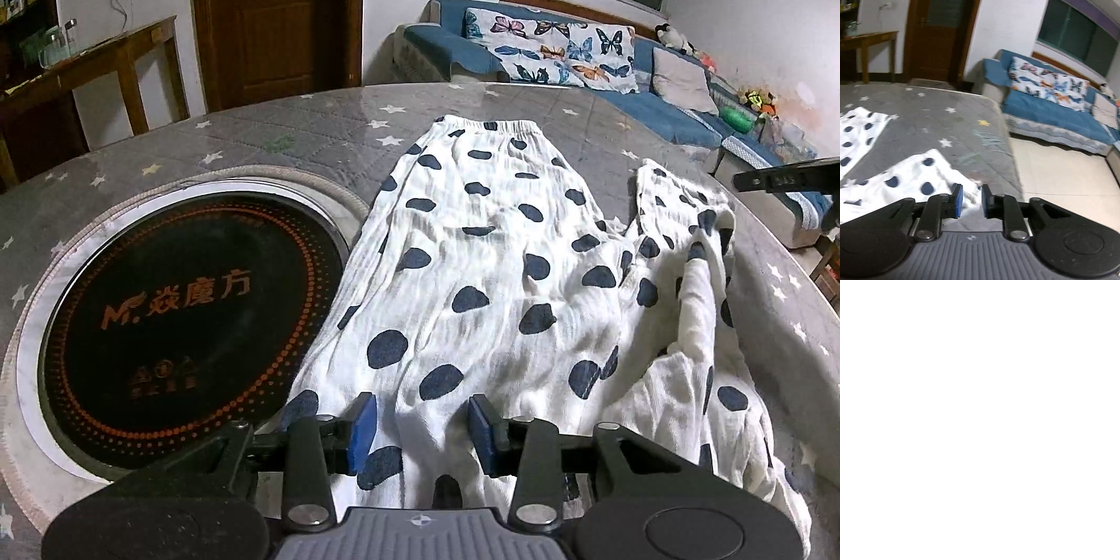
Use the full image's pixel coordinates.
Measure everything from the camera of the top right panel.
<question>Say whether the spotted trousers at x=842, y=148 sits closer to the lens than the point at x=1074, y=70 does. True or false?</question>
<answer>True.</answer>
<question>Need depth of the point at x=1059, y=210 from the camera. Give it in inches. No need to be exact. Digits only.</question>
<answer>3</answer>
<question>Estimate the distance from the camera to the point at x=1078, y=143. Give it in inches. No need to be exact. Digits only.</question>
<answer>62</answer>
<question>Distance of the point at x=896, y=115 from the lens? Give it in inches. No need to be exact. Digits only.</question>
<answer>12</answer>
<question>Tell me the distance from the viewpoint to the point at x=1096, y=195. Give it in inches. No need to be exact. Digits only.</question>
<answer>47</answer>
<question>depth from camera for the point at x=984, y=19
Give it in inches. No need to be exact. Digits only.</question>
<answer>60</answer>
